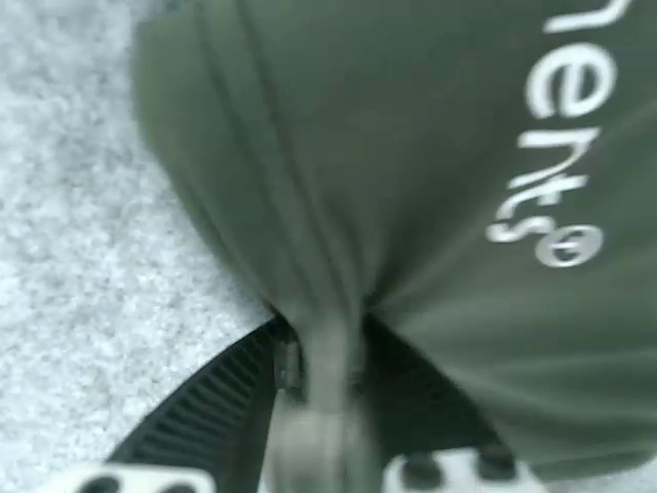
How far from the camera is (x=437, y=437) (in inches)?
3.28

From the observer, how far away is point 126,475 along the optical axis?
0.244ft

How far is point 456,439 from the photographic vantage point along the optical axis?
3.25 inches

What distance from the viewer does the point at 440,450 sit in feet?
0.263

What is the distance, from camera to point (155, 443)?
8.3 centimetres
